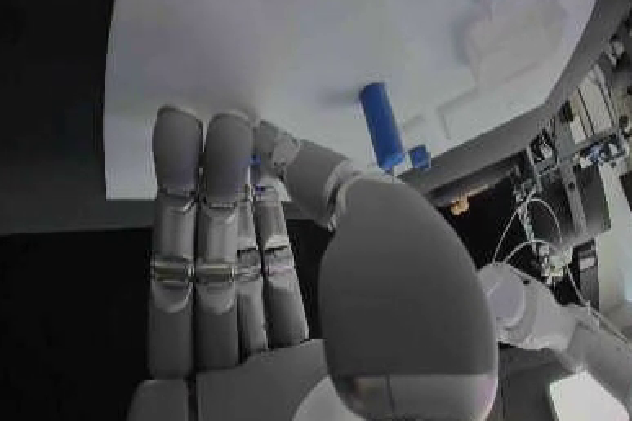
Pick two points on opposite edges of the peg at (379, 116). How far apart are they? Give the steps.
Physical size ≈ 4.0 cm
Endpoints: (371, 84), (393, 166)
Size in pixels = √((393 − 371)² + (166 − 84)²) = 85 px
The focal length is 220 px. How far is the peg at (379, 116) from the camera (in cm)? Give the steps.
Distance from the camera = focal length × physical size ÷ size in pixels = 220 × 4.0 ÷ 85 = 10.4 cm
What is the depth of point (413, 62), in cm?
11.5
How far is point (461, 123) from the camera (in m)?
0.200
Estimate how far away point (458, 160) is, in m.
0.396
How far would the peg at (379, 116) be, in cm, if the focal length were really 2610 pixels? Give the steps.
Distance from the camera = focal length × physical size ÷ size in pixels = 2610 × 4.0 ÷ 85 = 122.8 cm
